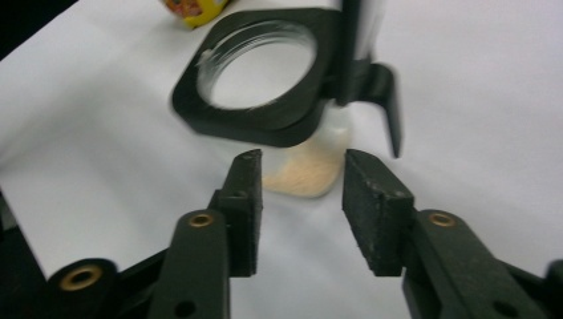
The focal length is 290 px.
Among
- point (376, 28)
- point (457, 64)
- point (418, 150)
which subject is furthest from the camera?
point (376, 28)

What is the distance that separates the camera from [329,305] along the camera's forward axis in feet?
0.49

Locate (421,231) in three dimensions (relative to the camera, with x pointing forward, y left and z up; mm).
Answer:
(67, -33, -17)

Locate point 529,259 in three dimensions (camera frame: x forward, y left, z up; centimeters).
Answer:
(13.3, -11.5, -4.7)

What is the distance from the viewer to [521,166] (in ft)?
0.51

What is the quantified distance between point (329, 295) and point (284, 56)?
19.1 cm

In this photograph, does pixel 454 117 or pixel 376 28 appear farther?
pixel 376 28

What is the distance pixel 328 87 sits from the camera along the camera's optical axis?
11.6 centimetres

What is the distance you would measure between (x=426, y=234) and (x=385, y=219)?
0.01 metres

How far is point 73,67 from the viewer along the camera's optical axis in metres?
0.35

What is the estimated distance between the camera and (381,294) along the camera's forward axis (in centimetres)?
14.5

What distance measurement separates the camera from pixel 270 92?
0.774 ft

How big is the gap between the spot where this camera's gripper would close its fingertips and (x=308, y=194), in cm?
7.2

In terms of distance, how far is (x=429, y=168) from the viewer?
0.552 feet

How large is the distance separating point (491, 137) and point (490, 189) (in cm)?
3.3

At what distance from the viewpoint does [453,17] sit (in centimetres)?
21.7

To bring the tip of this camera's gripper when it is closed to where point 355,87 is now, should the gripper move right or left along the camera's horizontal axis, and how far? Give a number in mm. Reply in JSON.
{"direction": "right", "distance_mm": 21}

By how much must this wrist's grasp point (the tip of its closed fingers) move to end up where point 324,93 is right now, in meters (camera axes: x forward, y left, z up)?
(0.004, -0.009, 0.033)

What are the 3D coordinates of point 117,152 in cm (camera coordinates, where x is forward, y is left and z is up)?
(25.7, 14.6, 0.6)

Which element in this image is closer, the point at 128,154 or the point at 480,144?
the point at 480,144

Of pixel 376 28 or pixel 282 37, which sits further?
pixel 376 28

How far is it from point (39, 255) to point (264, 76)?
0.764ft

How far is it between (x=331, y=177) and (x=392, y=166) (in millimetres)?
37

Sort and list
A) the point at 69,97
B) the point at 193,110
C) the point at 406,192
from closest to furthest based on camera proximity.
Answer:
the point at 406,192
the point at 193,110
the point at 69,97

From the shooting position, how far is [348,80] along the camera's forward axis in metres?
0.11

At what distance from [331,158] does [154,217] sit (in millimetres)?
135

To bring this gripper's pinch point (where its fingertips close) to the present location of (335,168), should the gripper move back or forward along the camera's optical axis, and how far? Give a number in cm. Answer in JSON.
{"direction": "forward", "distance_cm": 7.3}
